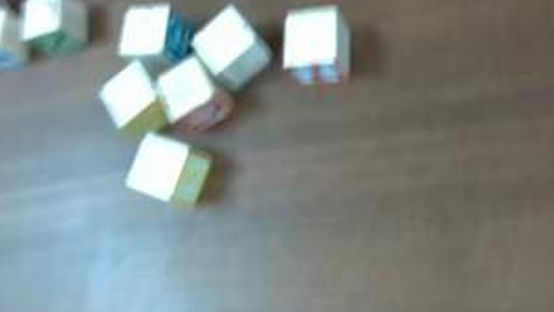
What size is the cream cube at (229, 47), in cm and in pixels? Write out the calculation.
Physical size ≈ 4.0 cm
Edges: (209, 24), (254, 75)
Size in the image = √((254 - 209)² + (75 - 24)²) = 68 px
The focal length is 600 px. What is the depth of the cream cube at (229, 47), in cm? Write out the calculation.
Depth = focal length · physical size / size in the image = 600 · 4.0 / 68 = 35.3 cm
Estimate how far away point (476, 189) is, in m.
0.301
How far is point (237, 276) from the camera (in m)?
0.332
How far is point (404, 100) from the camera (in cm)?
32.7
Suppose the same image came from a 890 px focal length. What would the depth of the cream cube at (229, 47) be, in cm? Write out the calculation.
Depth = focal length · physical size / size in the image = 890 · 4.0 / 68 = 52.4 cm
